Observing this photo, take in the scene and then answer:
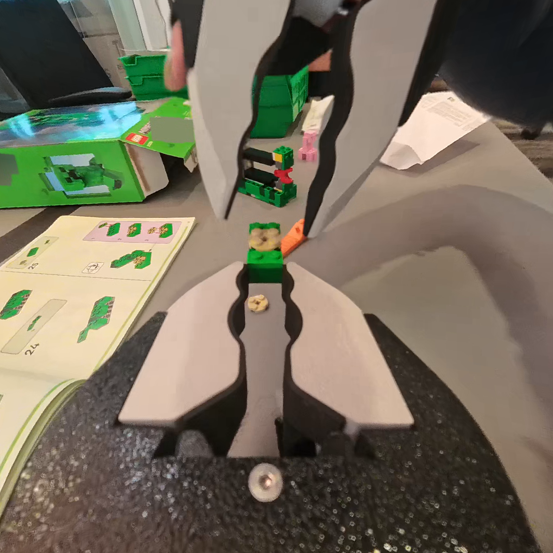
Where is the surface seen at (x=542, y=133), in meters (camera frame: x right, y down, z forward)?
(1.976, -1.055, 2.249)

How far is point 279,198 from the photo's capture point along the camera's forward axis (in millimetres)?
327

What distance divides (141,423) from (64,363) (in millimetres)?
175

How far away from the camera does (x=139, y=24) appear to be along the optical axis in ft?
10.91

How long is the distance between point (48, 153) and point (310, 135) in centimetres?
33.0

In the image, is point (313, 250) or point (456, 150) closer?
point (313, 250)

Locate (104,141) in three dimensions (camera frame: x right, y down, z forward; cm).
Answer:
(-19.3, -15.0, 31.3)

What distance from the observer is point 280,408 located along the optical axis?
16.4cm

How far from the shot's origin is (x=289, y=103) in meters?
0.47

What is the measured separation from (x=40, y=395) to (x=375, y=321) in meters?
0.18

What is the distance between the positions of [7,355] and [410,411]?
260 mm

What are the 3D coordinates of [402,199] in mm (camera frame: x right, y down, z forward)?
(144, -88, 338)

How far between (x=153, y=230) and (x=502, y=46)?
12.39 inches

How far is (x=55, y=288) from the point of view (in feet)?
0.80

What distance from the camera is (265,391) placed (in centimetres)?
17.2

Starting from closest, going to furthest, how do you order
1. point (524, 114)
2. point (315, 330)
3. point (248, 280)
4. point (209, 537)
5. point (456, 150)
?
point (209, 537) < point (315, 330) < point (248, 280) < point (524, 114) < point (456, 150)

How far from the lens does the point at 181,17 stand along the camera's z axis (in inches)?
3.63

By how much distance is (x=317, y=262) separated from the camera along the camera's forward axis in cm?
26.2

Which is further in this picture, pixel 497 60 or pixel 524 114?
pixel 524 114

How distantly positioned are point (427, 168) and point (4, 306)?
0.49 m

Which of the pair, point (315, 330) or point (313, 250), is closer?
point (315, 330)

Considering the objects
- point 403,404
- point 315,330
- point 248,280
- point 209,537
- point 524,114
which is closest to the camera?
point 209,537

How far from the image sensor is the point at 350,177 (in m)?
0.12
